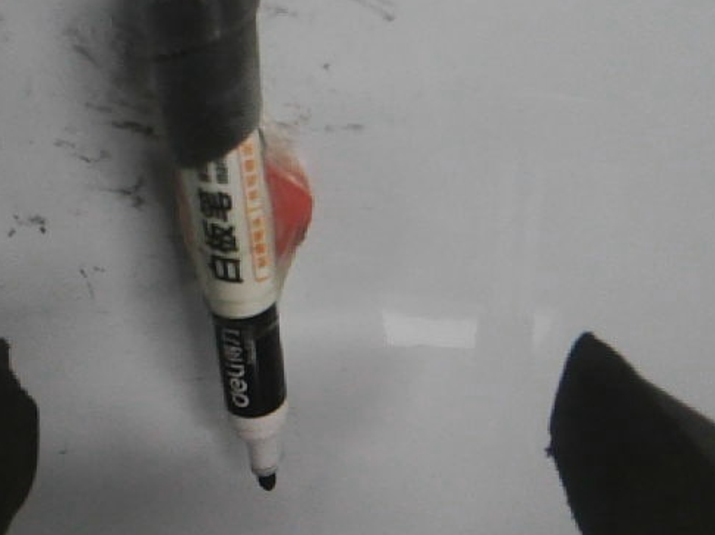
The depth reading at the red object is 15.6 centimeters.
